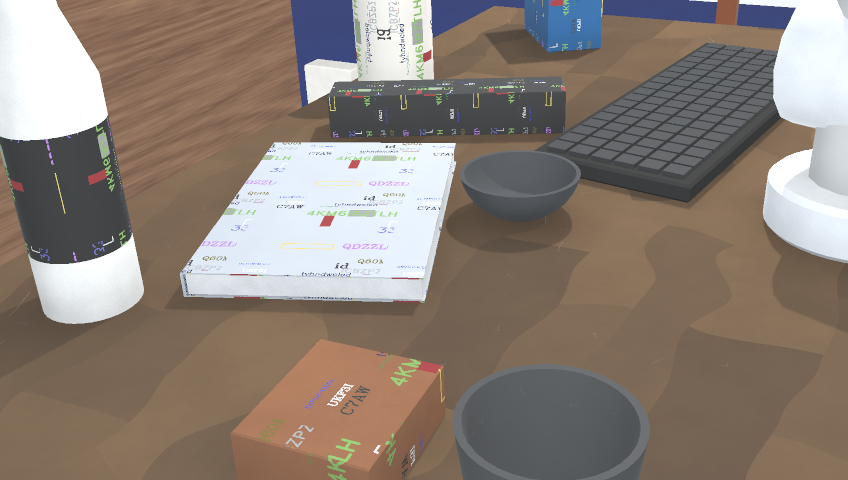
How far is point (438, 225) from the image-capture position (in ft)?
2.070

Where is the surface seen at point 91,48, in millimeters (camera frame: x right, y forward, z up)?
(-386, 1073, 222)

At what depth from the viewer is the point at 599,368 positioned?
48.2cm

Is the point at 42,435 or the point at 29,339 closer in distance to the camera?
the point at 42,435

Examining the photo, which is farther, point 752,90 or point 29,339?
point 752,90

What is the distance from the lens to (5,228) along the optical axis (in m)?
1.016

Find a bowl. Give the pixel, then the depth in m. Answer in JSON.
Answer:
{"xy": [520, 181], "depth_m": 0.677}

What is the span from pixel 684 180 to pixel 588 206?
0.231 feet

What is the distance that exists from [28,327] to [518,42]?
2.202ft

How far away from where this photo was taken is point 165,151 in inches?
47.70

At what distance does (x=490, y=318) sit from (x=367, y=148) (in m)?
0.246

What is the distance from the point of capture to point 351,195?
2.133ft

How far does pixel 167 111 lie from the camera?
3.940 ft

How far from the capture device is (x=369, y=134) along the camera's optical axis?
79.8 centimetres

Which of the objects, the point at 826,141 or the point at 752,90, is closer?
the point at 826,141

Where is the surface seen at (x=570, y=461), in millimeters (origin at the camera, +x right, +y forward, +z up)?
(56, 355, -85)

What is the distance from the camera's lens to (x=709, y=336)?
50.4 cm

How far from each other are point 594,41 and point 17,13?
2.209ft
